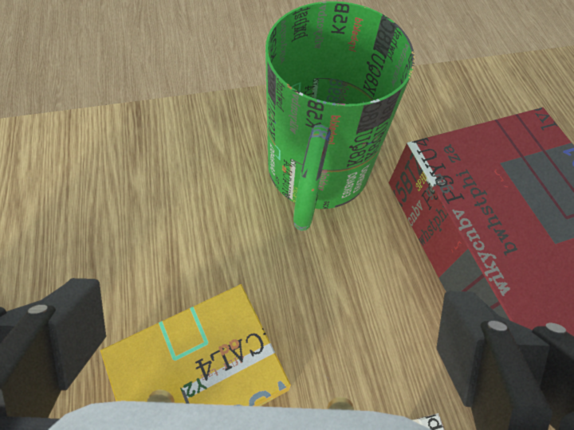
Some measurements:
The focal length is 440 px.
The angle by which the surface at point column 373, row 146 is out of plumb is 2°.
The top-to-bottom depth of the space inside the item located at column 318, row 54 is 96 mm.
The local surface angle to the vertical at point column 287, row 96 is 1°.
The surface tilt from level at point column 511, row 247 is 0°.
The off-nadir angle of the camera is 29°.
